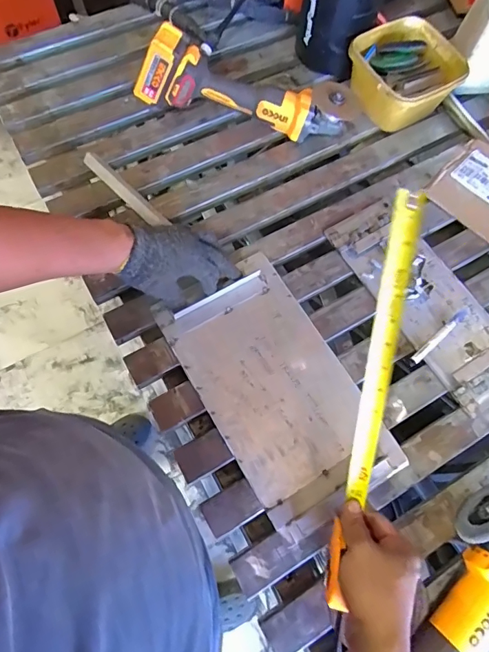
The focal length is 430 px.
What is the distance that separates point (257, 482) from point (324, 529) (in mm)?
104

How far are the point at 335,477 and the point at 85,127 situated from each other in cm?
72.3

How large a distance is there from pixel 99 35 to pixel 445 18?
0.696 metres

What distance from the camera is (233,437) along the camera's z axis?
23.16 inches

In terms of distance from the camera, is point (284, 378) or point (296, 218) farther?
point (296, 218)

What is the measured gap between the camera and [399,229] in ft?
1.310

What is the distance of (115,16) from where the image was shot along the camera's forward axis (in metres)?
0.851

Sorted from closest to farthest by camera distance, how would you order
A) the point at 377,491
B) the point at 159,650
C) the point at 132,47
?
the point at 159,650 < the point at 377,491 < the point at 132,47

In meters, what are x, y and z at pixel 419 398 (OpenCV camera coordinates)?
(0.256, 0.105, 0.628)

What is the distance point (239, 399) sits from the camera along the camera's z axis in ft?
1.992

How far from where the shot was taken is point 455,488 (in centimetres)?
57.9

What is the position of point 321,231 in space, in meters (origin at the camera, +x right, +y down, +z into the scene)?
(0.127, -0.157, 0.710)

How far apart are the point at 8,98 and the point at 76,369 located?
37.73 inches

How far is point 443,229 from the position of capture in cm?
73.8

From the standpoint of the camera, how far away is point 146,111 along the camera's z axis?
784mm

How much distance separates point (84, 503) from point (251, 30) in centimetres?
92.0

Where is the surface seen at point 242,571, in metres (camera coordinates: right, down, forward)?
(-0.002, 0.307, 0.537)

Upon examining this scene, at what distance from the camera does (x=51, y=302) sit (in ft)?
5.417

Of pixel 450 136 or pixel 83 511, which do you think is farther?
pixel 450 136

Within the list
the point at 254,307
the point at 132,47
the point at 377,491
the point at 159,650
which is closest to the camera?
the point at 159,650

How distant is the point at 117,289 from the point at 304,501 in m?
0.411

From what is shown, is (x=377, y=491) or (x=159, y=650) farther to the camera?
(x=377, y=491)

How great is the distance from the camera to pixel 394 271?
0.410 meters
